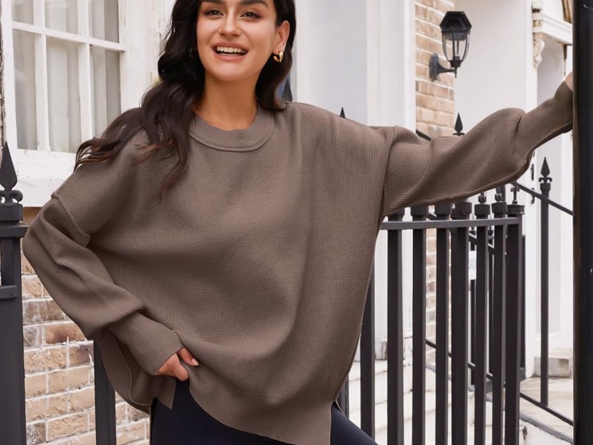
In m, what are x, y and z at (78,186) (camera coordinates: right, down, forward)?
(-0.40, -0.07, 1.79)

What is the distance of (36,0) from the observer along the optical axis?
3.78 m

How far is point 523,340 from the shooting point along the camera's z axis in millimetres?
7160

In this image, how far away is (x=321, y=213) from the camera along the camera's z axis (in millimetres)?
1932

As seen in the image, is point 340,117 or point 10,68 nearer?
point 340,117

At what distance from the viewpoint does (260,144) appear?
1.88 meters

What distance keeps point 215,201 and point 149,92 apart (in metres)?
0.28

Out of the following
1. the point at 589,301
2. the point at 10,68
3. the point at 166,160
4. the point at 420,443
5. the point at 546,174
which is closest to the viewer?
the point at 589,301

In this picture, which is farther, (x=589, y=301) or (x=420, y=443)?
(x=420, y=443)

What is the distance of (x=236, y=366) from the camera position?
5.89 feet

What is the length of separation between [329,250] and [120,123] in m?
0.48

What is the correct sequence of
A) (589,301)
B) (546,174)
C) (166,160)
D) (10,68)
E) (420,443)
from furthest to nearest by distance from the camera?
(546,174), (10,68), (420,443), (166,160), (589,301)

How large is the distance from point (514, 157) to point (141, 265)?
2.51 ft

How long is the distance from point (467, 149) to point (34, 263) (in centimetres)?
88

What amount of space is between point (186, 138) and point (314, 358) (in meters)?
0.49

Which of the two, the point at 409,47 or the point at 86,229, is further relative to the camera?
the point at 409,47

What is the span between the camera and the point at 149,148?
1.78 m

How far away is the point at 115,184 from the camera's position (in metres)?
1.79

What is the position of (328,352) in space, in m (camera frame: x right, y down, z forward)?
(0.06, 0.26, 1.90)

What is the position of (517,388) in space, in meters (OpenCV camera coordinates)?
(0.78, 0.58, 3.40)

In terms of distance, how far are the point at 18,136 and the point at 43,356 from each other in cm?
85

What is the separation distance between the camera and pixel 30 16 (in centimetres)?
379

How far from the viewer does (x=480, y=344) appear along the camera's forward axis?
3.14 meters
